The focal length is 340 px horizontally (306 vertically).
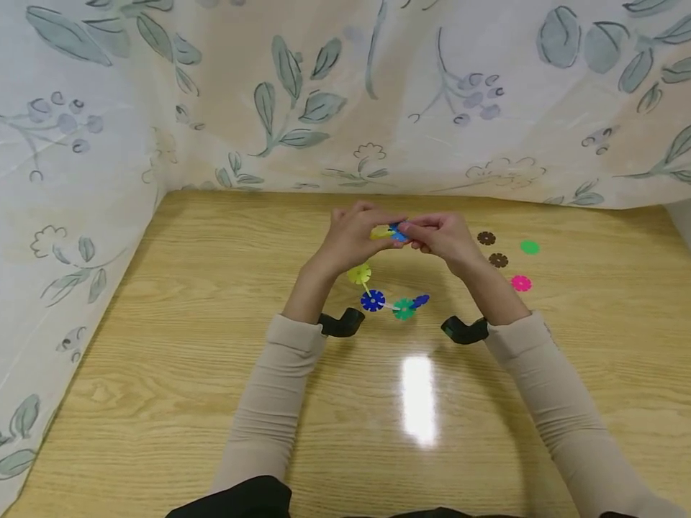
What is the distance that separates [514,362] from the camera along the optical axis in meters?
0.356

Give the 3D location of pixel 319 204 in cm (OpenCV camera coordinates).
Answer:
(-5.3, -12.5, 70.4)

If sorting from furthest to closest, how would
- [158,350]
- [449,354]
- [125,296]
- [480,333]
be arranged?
[125,296] → [158,350] → [449,354] → [480,333]

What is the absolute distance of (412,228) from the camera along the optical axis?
43.1 centimetres

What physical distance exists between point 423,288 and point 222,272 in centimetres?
34.5

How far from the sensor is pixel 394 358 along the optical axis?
49.7 cm

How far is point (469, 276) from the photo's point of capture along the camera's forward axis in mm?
388

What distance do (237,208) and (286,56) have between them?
355 mm

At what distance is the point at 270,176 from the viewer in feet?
1.990

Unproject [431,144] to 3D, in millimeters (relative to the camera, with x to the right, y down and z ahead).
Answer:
(125, -184, 480)

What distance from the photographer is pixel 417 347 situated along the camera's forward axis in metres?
0.506

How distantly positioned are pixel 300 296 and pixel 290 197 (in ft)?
1.246

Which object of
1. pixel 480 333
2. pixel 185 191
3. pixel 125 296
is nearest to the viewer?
pixel 480 333

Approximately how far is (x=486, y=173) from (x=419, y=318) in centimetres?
27.9

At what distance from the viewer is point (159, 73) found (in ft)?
1.630

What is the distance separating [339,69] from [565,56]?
0.259 metres

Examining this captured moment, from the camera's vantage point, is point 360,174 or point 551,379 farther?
point 360,174

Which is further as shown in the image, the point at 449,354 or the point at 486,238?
the point at 486,238

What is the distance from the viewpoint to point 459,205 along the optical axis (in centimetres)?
66.0

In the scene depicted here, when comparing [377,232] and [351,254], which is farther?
[377,232]

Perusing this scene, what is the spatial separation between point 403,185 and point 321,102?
0.688 ft

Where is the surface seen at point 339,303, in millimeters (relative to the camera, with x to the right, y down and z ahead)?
(-8, 79, 550)

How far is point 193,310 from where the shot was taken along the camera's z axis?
576 mm
